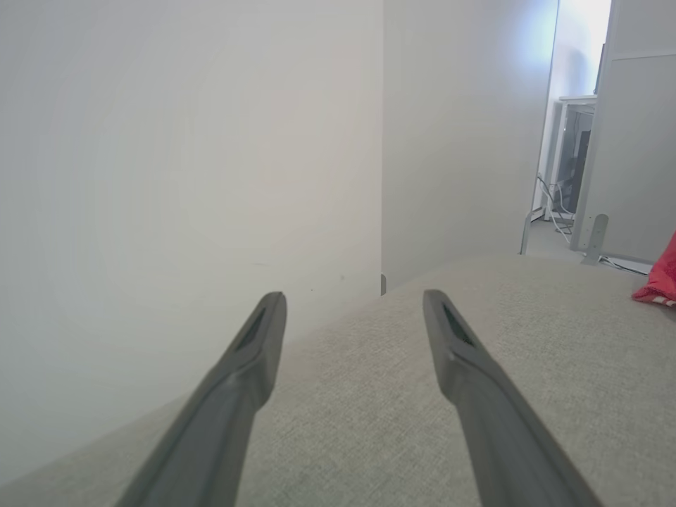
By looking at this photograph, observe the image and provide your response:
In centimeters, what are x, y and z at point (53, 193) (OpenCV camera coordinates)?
(-22.2, -4.7, 27.4)

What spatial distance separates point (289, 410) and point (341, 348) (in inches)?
2.84

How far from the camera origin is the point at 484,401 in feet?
0.213

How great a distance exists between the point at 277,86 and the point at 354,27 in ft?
0.500

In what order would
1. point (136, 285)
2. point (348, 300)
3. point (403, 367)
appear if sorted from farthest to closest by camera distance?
point (348, 300) > point (136, 285) > point (403, 367)

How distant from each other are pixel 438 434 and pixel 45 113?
346 mm

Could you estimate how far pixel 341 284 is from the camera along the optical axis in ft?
1.736

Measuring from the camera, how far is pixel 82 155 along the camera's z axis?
0.916ft

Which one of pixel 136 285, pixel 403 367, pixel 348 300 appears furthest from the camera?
pixel 348 300

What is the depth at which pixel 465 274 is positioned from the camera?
0.401m

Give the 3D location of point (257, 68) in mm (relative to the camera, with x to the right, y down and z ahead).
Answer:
(-85, -196, 358)

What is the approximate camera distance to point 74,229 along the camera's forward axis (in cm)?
28.9

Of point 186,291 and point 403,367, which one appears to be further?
point 186,291

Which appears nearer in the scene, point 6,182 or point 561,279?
point 6,182

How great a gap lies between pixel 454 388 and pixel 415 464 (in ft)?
0.392

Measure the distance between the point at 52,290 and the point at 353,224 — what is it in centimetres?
35.2

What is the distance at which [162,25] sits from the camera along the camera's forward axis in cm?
29.1

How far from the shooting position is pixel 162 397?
37.2cm

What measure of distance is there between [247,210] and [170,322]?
0.142 metres

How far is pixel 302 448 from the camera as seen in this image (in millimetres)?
187

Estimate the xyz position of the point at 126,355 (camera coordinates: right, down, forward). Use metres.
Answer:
(-0.202, 0.098, 0.339)

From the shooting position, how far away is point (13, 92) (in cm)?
24.1

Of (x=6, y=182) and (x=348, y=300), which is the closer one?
(x=6, y=182)
